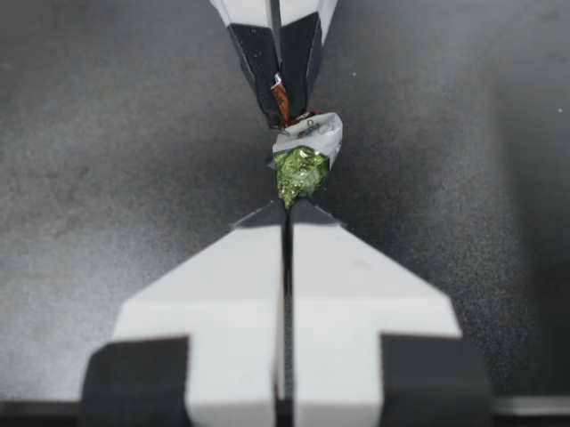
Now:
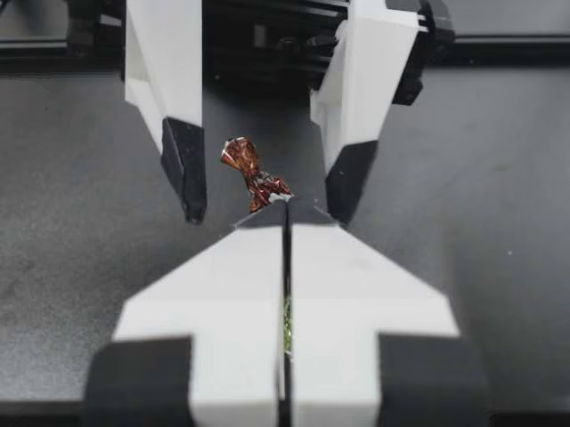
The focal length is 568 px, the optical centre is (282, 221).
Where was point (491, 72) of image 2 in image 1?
out of view
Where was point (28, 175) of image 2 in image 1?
[65, 79]
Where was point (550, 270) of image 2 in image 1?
out of view
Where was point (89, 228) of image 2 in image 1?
[133, 127]
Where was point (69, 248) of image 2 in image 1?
[118, 150]
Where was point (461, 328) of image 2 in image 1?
[508, 195]
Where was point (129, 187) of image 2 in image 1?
[165, 80]
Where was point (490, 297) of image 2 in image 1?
[538, 160]
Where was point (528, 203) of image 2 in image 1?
out of view
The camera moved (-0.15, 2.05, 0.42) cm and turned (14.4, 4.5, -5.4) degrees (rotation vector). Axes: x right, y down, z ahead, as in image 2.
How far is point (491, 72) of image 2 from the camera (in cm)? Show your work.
Match in image 1: out of view, so can't triangulate
Depth ≈ 57.9 cm
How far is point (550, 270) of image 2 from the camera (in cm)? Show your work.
Match in image 1: out of view, so can't triangulate
Depth ≈ 41.7 cm
